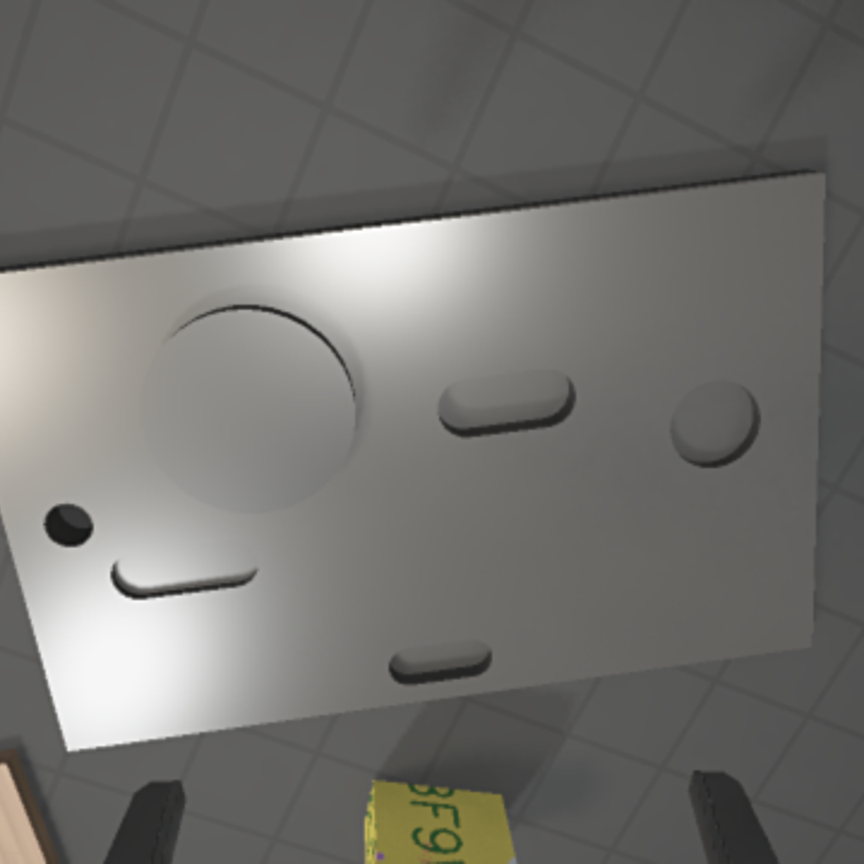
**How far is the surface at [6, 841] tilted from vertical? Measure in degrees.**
90°

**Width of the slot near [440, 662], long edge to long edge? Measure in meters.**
0.011 meters

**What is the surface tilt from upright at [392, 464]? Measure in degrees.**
90°

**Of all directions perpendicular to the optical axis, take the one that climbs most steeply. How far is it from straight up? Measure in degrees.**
71°

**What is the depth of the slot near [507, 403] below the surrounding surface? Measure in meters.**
0.008 meters

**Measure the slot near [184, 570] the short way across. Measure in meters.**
0.013 meters

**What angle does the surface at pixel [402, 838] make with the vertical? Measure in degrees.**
0°

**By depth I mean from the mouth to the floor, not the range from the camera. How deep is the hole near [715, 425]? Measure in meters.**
0.004 meters

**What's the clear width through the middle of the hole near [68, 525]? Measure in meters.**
0.012 meters

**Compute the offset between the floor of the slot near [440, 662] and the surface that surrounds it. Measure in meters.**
0.005 meters

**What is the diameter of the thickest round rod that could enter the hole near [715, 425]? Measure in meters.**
0.023 meters

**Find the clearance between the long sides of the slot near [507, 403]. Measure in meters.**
0.015 meters

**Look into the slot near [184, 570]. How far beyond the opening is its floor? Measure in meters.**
0.003 meters

